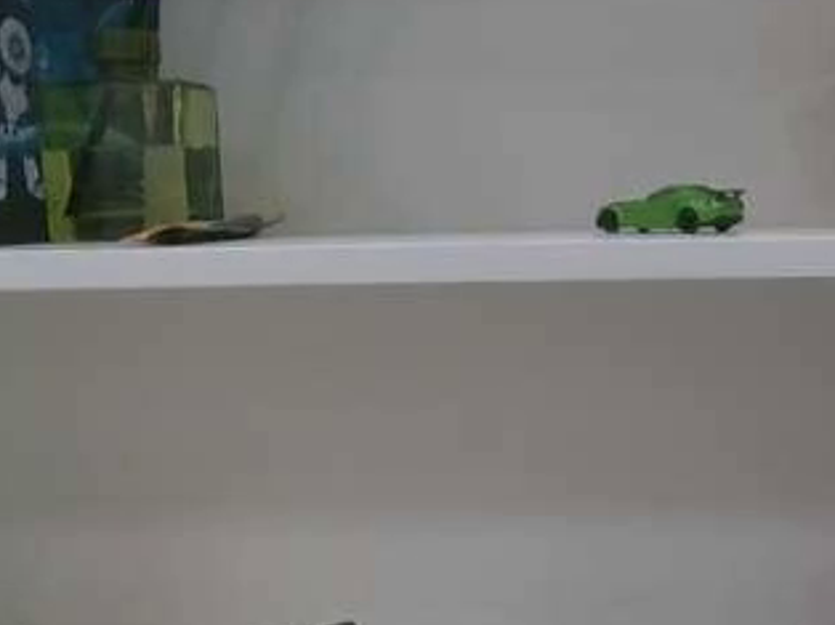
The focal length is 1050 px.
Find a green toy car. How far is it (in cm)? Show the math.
Location: (684, 208)
Endpoints: (599, 211), (743, 211)
Span in pixels = 743 - 599 = 144 px
Real span ≈ 7.8 cm
Distance = focal length * real span / span in pixels = 1050 * 7.8 / 144 = 56.9 cm
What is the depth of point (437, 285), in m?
0.718
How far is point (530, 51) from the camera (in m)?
0.684
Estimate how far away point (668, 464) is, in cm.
73.4
